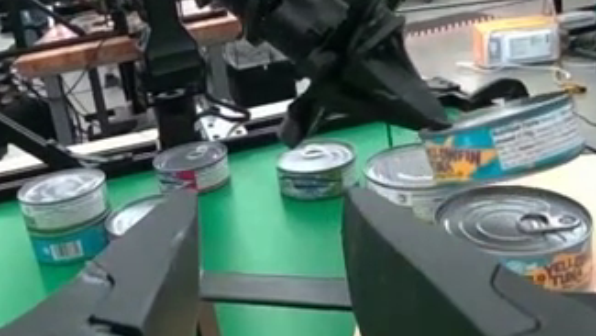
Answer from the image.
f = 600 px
Suppose a toy car drives from the standing tin near (514, 235) straight to the photo's right side. Does it have to cross the middle of the photo?
A. yes
B. no
Answer: B
Where should a text box go to avoid covering the teal-labelled tin near (503, 134), left or right?
A. right
B. left
Answer: B
